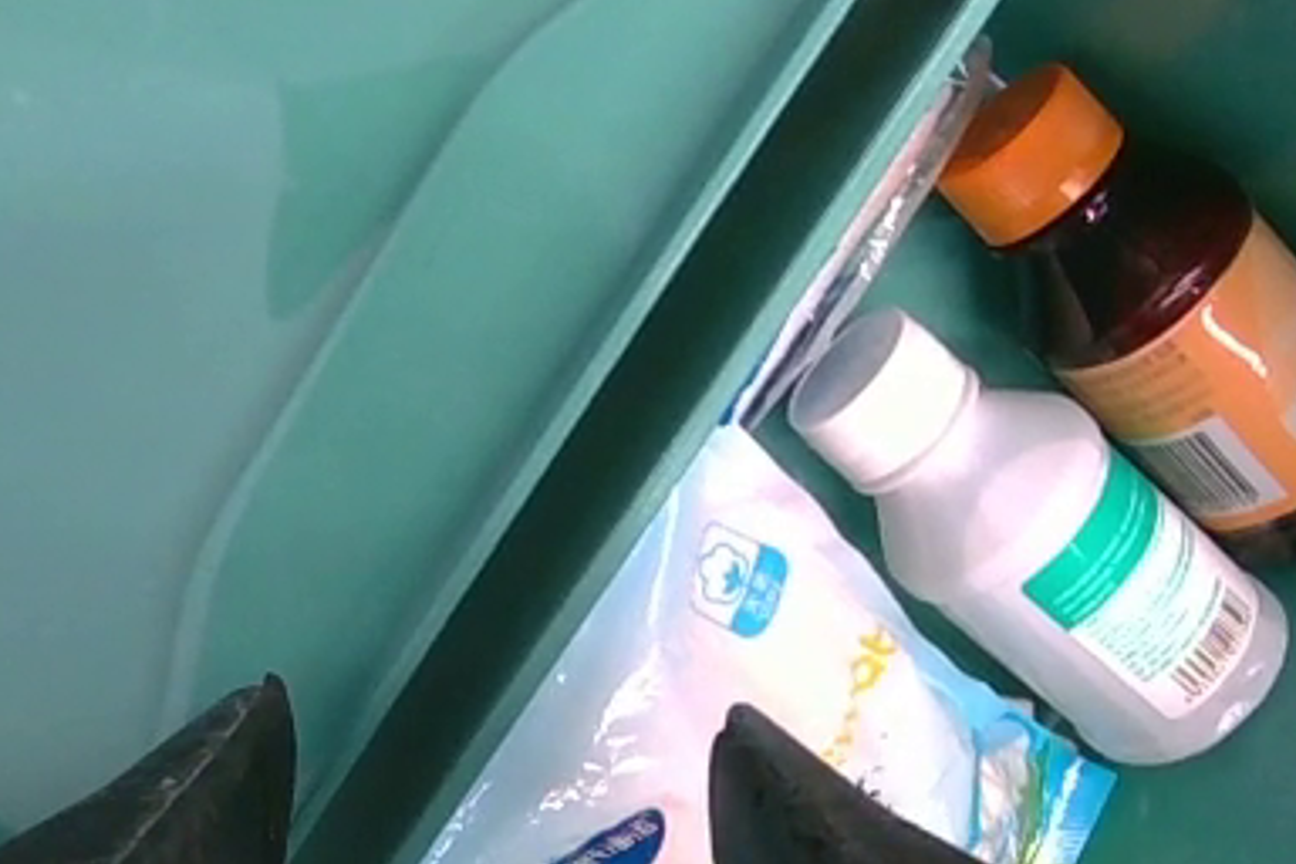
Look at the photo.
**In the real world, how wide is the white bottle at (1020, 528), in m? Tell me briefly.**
The white bottle at (1020, 528) measures 0.04 m across.

